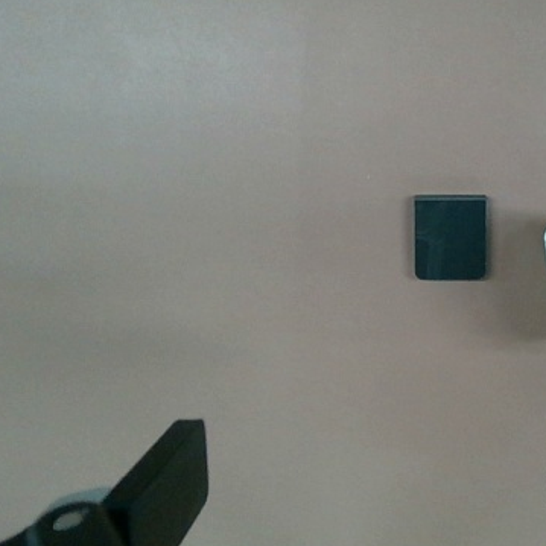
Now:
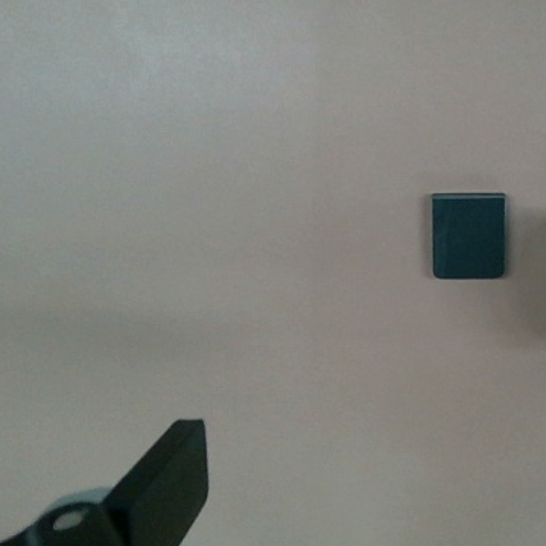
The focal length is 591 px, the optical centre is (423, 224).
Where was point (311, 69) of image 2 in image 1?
[297, 72]
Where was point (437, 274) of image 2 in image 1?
[419, 276]
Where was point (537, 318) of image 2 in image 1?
[519, 320]
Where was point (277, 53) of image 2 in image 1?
[264, 56]
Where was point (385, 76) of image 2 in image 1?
[370, 79]
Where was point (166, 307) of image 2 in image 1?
[153, 306]
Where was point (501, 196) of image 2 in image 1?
[482, 199]
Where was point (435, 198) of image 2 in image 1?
[418, 200]
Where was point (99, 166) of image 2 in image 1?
[89, 166]
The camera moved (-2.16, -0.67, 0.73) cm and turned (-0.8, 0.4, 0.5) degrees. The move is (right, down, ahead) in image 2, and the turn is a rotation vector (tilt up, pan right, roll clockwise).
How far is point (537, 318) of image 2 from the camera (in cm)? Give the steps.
Same point in image 1: (519, 320)
Lens distortion: small
Without the rotation = (519, 320) rotated by (0.8, -0.4, -0.5) degrees = (515, 311)
Disparity in x = 515 - 537 = -22 px
Pixels from centre = 515 - 423 = 92 px
Depth = (focal length * move right - pixels from centre * move ahead) / disparity = (591 * (-2.16) - 92 * 0.73) / (-22) = (-1276.56 - 67.16) / (-22) = -1343.72 / (-22) = 61.1 cm
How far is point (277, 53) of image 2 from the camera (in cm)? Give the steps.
Same point in image 1: (264, 56)
Lens distortion: small
Without the rotation = (264, 56) rotated by (0.8, -0.4, -0.5) degrees = (257, 48)
Disparity in x = 257 - 277 = -20 px
Pixels from centre = 257 - 423 = -166 px
Depth = (focal length * move right - pixels from centre * move ahead) / disparity = (591 * (-2.16) - (-166) * 0.73) / (-20) = (-1276.56 - (-121.18)) / (-20) = -1155.38 / (-20) = 57.8 cm
